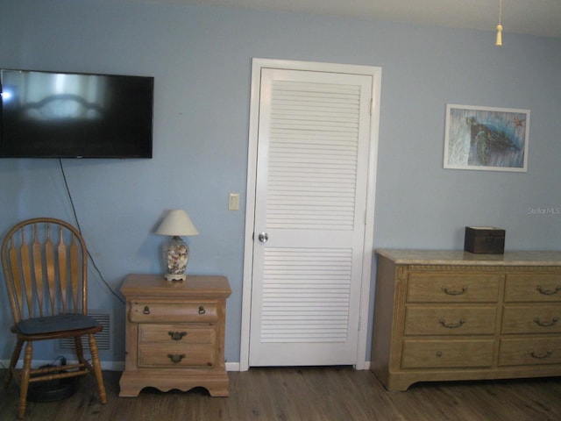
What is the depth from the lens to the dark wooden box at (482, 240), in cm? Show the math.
Opposite edges: (464, 239), (505, 241)
True size across the view ≈ 27.0 cm
Size in the image = √((505 − 464)² + (241 − 239)²) = 41 px
Focal length ≈ 500 px
Depth = focal length × true size / size in the image = 500 × 27.0 / 41 = 329.3 cm
